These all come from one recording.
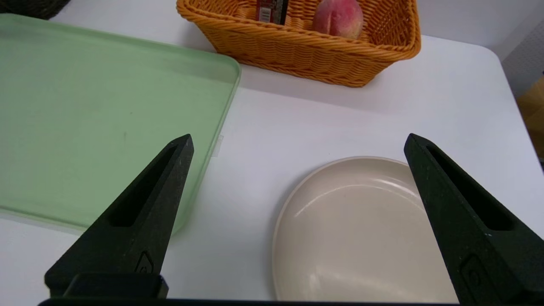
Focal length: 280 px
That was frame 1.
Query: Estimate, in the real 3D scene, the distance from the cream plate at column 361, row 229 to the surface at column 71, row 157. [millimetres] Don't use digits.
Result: Three hundred nineteen millimetres.
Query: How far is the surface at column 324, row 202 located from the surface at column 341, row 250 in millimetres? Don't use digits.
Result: Fifty millimetres.
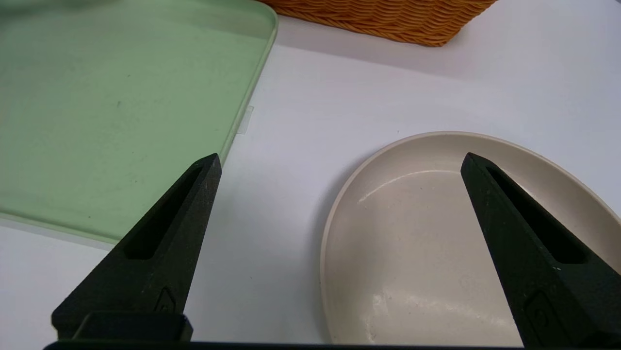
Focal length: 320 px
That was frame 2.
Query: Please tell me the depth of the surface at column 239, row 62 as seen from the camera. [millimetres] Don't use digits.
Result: Three hundred four millimetres.
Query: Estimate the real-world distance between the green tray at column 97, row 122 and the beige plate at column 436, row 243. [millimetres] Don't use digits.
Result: Two hundred eighty-two millimetres.
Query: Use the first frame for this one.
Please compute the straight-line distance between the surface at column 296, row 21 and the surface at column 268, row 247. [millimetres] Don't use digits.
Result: Three hundred sixty-five millimetres.
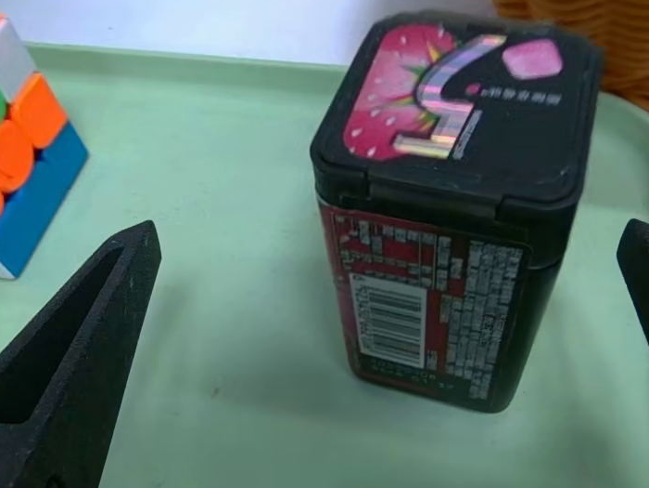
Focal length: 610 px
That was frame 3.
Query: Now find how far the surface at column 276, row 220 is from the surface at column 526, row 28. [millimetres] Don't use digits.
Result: One hundred ten millimetres.
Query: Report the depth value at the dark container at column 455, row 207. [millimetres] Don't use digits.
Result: Ninety-five millimetres.
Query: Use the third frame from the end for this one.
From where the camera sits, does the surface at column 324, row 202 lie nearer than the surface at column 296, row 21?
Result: Yep.
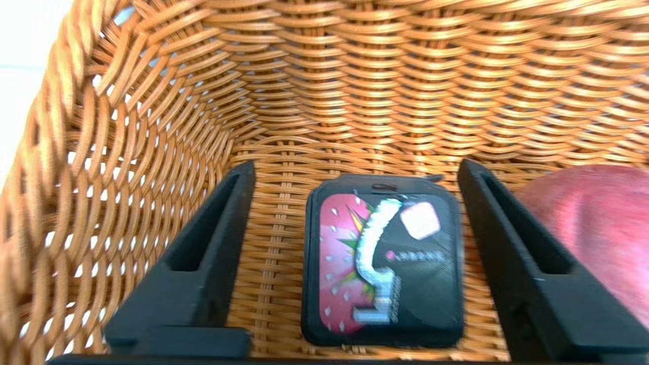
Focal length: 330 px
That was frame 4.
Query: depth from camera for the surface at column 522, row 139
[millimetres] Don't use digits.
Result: One hundred sixty-five millimetres.
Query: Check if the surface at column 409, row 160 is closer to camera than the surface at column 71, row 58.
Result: Nope.
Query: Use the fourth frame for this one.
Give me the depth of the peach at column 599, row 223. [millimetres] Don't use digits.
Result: One hundred three millimetres.
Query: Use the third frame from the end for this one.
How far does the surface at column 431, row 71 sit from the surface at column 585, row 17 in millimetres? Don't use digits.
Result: Two hundred forty-seven millimetres.
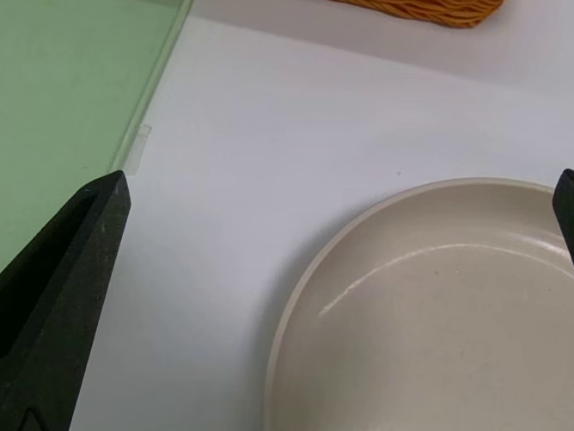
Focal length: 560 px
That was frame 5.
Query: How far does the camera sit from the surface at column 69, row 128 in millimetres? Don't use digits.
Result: Two hundred seventy-seven millimetres.
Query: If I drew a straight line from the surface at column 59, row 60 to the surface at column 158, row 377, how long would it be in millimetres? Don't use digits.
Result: One hundred eighty millimetres.
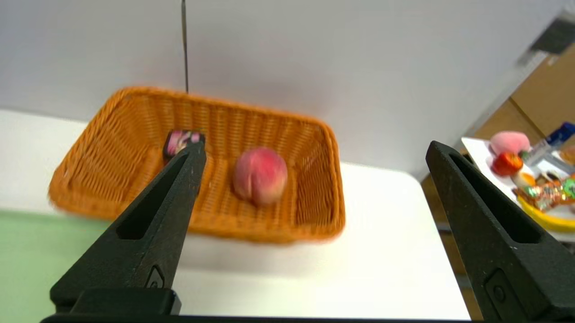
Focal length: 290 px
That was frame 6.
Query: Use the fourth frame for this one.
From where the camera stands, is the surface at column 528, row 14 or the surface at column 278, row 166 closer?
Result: The surface at column 528, row 14.
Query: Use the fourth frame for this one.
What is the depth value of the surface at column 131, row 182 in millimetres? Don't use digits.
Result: One hundred twenty-two millimetres.
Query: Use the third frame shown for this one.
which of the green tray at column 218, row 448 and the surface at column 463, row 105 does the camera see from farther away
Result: The green tray at column 218, row 448.
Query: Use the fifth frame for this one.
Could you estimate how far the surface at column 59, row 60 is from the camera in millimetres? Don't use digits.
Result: Two hundred ninety-nine millimetres.
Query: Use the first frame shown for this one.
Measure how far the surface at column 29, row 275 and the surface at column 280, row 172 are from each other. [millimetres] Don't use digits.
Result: Two hundred forty-six millimetres.
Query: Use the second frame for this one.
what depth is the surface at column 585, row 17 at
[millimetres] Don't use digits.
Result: Three hundred ninety-one millimetres.
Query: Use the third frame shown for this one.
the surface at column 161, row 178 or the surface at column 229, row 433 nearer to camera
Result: The surface at column 229, row 433.
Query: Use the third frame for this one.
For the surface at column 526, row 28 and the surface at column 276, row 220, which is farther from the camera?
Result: The surface at column 276, row 220.
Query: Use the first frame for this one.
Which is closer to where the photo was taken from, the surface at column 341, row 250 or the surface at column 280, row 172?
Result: The surface at column 341, row 250.
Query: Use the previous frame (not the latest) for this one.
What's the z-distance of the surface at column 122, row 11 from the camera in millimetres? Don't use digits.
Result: Three hundred twenty-five millimetres.
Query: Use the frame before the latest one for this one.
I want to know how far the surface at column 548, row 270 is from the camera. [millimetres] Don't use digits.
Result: Two hundred sixty-one millimetres.
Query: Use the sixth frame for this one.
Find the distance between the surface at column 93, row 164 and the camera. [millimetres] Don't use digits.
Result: Three hundred seventeen millimetres.
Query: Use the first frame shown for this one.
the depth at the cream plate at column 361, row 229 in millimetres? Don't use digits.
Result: Two hundred seventy-nine millimetres.
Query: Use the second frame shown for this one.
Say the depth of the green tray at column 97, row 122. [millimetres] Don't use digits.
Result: Two hundred fifty-eight millimetres.
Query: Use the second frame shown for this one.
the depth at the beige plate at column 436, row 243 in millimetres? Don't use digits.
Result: Two hundred twenty-two millimetres.
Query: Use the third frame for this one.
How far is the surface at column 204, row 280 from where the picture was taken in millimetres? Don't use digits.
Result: One hundred ninety millimetres.
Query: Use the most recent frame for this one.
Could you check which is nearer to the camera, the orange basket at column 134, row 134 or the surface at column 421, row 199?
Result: The orange basket at column 134, row 134.
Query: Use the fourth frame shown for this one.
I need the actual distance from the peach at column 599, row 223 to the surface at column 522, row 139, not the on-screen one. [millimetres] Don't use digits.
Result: Seventy-three millimetres.
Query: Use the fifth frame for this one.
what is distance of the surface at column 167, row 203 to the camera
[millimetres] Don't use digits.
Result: Two hundred sixty-four millimetres.
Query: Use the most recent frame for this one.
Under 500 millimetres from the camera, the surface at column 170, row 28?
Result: Yep.
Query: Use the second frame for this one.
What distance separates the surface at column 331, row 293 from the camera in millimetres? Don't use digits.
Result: One hundred eighty-seven millimetres.
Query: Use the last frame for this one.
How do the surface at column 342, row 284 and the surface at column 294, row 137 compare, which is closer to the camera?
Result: The surface at column 342, row 284.
